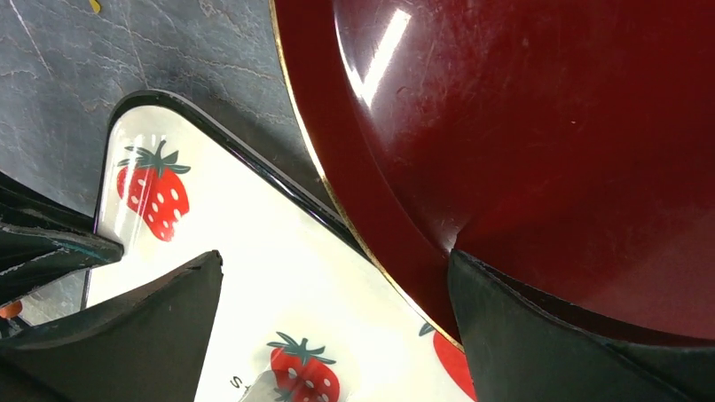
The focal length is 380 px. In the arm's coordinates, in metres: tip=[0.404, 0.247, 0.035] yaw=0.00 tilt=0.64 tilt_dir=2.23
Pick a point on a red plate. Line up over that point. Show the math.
Red plate: at (540, 133)
Going straight down, the gripper lands at: (351, 240)
Gap right in the picture ≈ 0.065 m
Gap up in the picture ≈ 0.050 m
Picture right, in the arm's axes = (cos(yaw), sin(yaw)) = (cos(0.00), sin(0.00)) = (1.000, 0.000)
Picture up, in the arm's axes = (-sin(yaw), cos(yaw)) = (0.000, 1.000)
Move = gap right × picture right + gap up × picture up = 0.065 × (1.000, 0.000) + 0.050 × (0.000, 1.000) = (0.065, 0.050) m
New position = tip + move = (0.404, 0.247) + (0.065, 0.050) = (0.469, 0.297) m
Distance to move = √(0.065² + 0.050²) = 0.082 m
Lined up already (within 0.02 m)? 0.082 ≥ 0.02, so no
